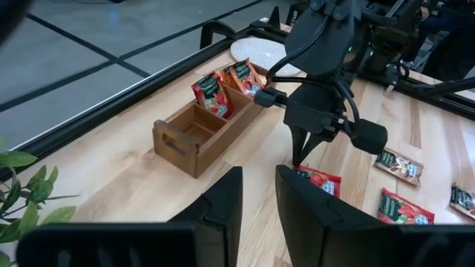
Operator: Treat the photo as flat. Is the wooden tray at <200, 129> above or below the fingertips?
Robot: Above
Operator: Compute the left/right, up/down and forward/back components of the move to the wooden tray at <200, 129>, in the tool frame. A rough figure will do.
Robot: Left 0.07 metres, down 0.07 metres, forward 0.27 metres
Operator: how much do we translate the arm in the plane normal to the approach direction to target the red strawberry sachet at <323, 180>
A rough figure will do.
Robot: Right 0.12 metres, down 0.13 metres
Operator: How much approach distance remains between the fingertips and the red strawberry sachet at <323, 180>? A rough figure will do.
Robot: 0.22 metres
